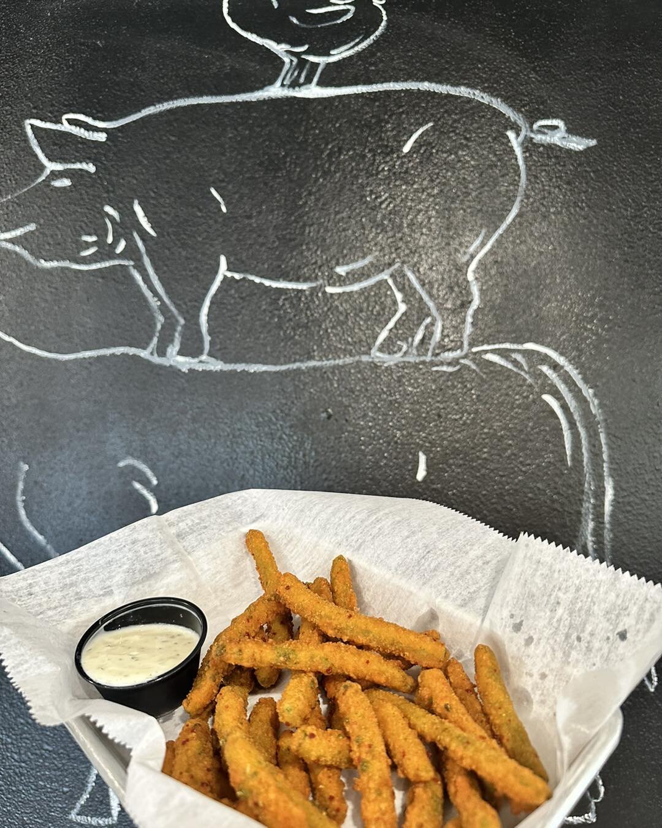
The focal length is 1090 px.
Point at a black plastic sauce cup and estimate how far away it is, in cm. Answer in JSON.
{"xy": [168, 681], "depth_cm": 49.7}
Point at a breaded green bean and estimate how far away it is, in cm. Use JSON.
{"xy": [318, 660], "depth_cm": 48.3}
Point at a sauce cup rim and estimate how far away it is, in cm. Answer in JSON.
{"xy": [130, 607], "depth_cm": 53.7}
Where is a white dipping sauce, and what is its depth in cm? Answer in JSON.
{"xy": [136, 653], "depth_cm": 51.8}
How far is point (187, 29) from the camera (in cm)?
67.3
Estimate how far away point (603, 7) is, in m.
0.634
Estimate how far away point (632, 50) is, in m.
0.627
